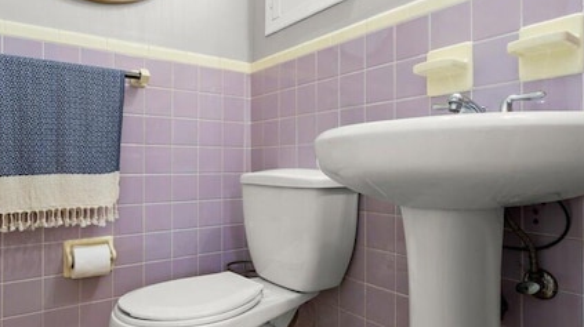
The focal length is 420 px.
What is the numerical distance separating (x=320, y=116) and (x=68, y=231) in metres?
0.95

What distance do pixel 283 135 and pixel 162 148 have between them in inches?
18.6

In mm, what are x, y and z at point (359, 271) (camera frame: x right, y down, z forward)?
(213, 344, 1344)

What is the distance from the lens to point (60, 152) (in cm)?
128

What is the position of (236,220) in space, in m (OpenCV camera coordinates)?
(-0.24, 0.24, 1.76)

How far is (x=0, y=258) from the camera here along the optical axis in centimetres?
124

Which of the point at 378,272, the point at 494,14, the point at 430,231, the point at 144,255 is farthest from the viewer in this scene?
the point at 144,255

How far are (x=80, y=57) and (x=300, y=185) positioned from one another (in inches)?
34.6

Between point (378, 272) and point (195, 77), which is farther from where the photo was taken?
point (195, 77)

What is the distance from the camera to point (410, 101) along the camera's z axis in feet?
3.96

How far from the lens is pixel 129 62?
1493 mm

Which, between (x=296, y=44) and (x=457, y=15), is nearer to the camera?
(x=457, y=15)

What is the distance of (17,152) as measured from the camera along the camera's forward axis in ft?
3.95

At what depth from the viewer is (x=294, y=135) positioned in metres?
1.59

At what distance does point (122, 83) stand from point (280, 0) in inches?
28.0

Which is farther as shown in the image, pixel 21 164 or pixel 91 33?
pixel 91 33

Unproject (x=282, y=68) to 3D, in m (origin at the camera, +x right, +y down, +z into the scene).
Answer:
(-0.04, -0.38, 1.66)

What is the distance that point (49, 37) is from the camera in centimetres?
133

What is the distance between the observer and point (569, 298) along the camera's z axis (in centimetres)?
93

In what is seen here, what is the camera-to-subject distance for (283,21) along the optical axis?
1657 mm

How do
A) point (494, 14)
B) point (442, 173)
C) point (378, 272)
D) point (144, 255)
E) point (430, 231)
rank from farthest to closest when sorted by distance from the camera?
1. point (144, 255)
2. point (378, 272)
3. point (494, 14)
4. point (430, 231)
5. point (442, 173)

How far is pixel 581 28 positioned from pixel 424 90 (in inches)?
14.4

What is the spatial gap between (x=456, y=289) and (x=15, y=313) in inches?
50.9
